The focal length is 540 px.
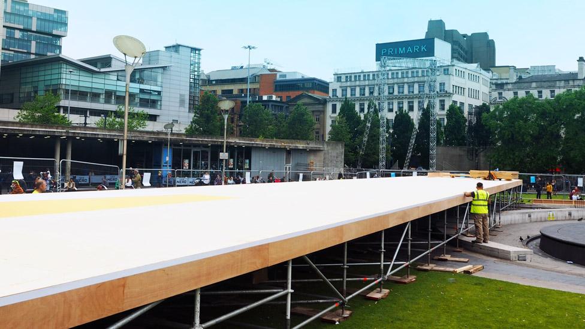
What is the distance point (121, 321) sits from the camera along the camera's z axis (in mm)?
4977

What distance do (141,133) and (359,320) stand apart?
37.6 m

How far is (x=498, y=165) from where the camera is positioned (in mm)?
74875

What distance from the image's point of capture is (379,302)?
11.5 metres

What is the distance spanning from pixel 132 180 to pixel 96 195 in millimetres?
12321

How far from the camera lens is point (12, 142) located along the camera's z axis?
169ft

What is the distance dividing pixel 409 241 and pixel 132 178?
1721 centimetres

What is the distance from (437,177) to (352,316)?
27531 millimetres

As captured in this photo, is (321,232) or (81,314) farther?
(321,232)

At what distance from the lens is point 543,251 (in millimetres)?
23719

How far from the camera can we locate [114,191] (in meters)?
14.9

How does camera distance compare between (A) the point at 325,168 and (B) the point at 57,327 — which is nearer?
(B) the point at 57,327

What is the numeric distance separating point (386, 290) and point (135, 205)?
5850mm

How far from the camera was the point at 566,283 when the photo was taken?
15102 mm

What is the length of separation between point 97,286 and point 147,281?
58 cm

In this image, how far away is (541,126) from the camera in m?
71.6

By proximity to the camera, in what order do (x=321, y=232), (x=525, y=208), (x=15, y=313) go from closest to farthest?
1. (x=15, y=313)
2. (x=321, y=232)
3. (x=525, y=208)

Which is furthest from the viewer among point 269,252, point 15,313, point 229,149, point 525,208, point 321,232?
point 229,149

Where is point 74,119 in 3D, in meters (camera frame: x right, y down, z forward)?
(-32.16, -6.62, 79.56)

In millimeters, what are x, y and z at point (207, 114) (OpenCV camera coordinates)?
(-12387, -7353, 78938)

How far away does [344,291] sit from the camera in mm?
10266

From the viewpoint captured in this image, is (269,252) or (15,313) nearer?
(15,313)

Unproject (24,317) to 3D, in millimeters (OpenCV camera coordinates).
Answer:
(-1973, 1129, 3977)
